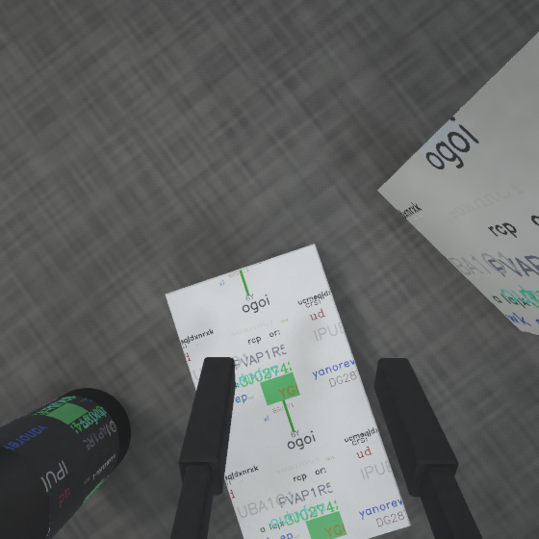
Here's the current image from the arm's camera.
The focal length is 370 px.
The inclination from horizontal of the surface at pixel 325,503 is 0 deg.
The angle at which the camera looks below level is 87 deg.
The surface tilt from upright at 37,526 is 0 deg.
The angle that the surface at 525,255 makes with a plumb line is 0 deg.
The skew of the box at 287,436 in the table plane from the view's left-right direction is 71 deg.
